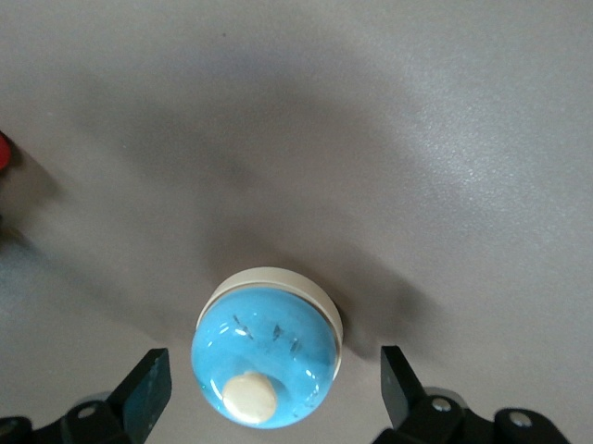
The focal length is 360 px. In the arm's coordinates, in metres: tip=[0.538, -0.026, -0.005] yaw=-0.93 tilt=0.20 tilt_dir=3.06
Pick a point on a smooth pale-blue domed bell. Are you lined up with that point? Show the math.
Smooth pale-blue domed bell: pixel (266, 347)
Spot straight below the gripper: (274, 353)
Offset right in the picture ≈ 0.005 m, ignoring height (the point only appears left of the landing spot because of the viewpoint)
Offset up in the picture ≈ 0.026 m
Picture right, in the arm's axes = (cos(yaw), sin(yaw)) = (cos(-0.93), sin(-0.93)) = (0.598, -0.802)
Picture up, in the arm's axes = (-sin(yaw), cos(yaw)) = (0.802, 0.598)
Move = offset right * picture right + offset up * picture up = 0.005 * (0.598, -0.802) + 0.026 * (0.802, 0.598) = (0.024, 0.012) m
Goal = tip + move = (0.538, -0.026) + (0.024, 0.012) = (0.562, -0.014) m
Length of the move = sqrt(0.024^2 + 0.012^2) = 0.027 m
Lined up (within 0.02 m)? 0.027 >= 0.02, so no
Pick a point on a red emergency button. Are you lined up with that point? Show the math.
Red emergency button: pixel (5, 148)
Spot straight below the gripper: (274, 353)
Offset right in the picture ≈ -0.109 m
Offset up in the picture ≈ 0.094 m
Picture right, in the arm's axes = (cos(yaw), sin(yaw)) = (cos(-0.93), sin(-0.93)) = (0.598, -0.802)
Picture up, in the arm's axes = (-sin(yaw), cos(yaw)) = (0.802, 0.598)
Move = offset right * picture right + offset up * picture up = -0.109 * (0.598, -0.802) + 0.094 * (0.802, 0.598) = (0.010, 0.144) m
Goal = tip + move = (0.538, -0.026) + (0.010, 0.144) = (0.548, 0.118) m
Length of the move = sqrt(0.010^2 + 0.144^2) = 0.144 m
Lined up (within 0.02 m)? 0.144 >= 0.02, so no
